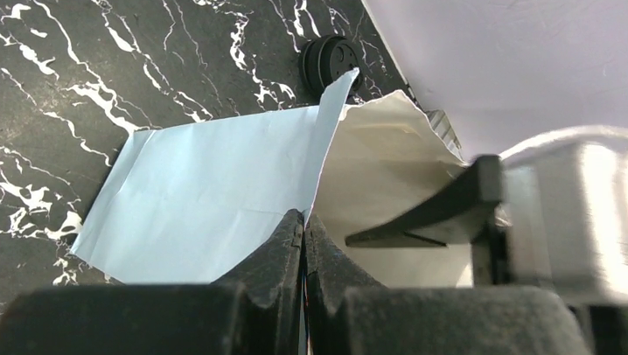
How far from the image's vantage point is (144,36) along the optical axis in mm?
366

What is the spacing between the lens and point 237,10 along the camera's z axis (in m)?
0.43

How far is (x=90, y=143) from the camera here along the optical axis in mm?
332

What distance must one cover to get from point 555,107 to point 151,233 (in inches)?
23.38

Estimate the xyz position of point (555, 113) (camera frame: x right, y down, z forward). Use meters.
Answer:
(0.370, -0.098, 0.577)

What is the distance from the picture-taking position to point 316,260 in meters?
0.09

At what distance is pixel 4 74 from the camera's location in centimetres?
29.5

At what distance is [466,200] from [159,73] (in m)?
0.33

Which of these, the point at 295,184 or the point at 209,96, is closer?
the point at 295,184

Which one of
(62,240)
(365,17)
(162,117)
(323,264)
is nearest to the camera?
(323,264)

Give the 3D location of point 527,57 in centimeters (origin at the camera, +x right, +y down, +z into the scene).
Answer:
(30.7, -17.2, 54.0)

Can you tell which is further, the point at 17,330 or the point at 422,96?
the point at 422,96

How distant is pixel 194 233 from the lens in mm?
196

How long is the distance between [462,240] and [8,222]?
13.22 inches

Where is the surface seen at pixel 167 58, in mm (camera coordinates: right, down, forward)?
(-149, -121, 380)

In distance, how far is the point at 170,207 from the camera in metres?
0.23

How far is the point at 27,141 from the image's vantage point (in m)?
0.30

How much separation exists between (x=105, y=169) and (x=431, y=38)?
0.50 metres

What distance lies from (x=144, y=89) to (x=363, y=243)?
26.9 cm

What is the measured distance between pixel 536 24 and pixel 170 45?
1.533ft

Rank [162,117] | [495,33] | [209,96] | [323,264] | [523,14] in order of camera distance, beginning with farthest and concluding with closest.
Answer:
[495,33]
[523,14]
[209,96]
[162,117]
[323,264]

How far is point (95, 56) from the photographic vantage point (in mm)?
338

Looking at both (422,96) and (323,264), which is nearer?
(323,264)
